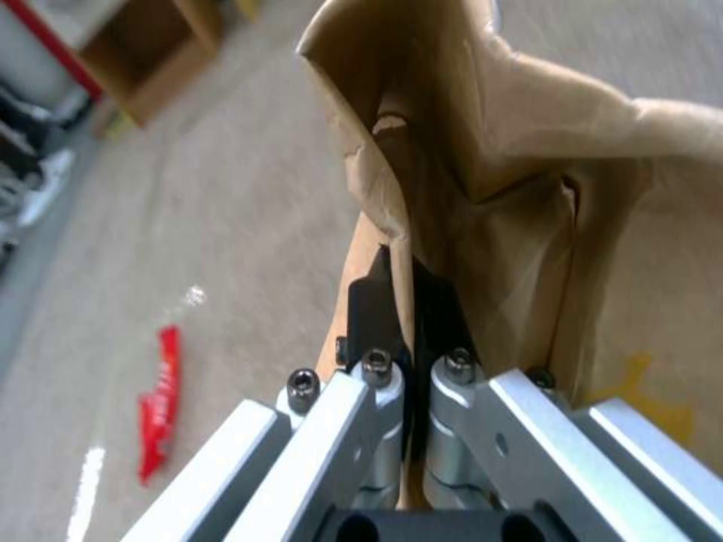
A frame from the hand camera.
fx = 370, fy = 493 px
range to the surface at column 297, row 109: 0.89 metres.
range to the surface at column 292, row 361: 0.58 metres.
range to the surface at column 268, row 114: 0.96 metres.
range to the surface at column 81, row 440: 0.77 metres.
